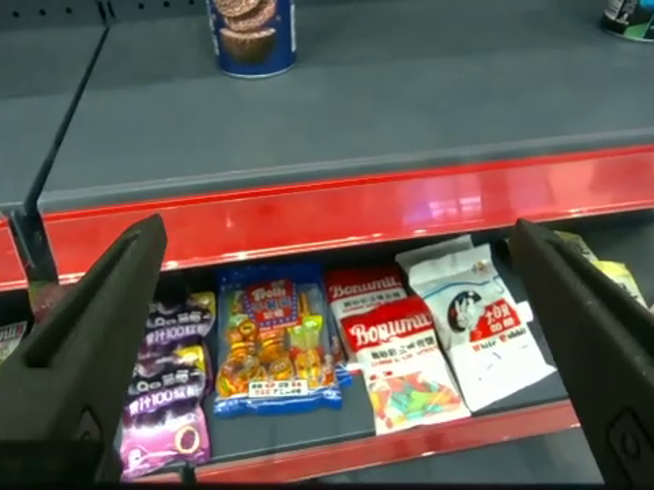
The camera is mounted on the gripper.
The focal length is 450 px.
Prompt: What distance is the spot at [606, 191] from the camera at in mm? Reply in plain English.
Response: 280 mm from the camera.

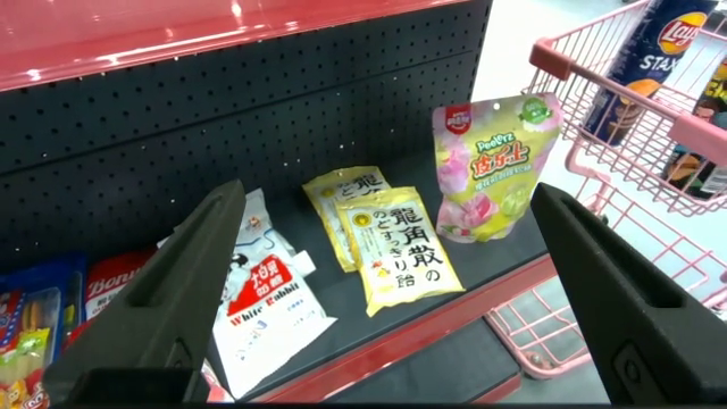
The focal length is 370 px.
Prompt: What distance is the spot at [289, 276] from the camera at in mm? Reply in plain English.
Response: 465 mm from the camera.

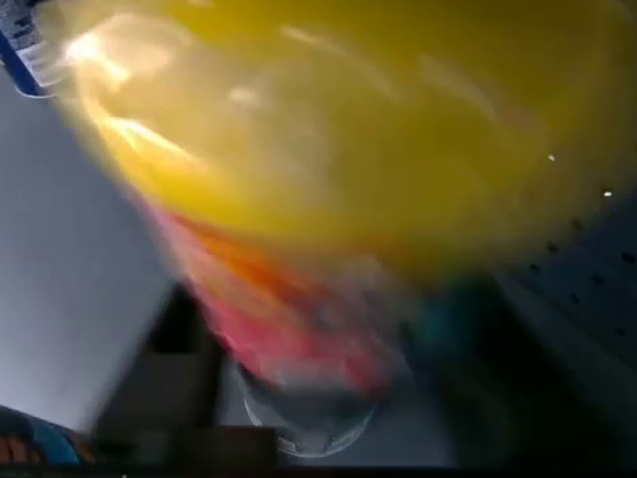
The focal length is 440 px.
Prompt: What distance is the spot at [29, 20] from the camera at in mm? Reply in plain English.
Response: 300 mm from the camera.

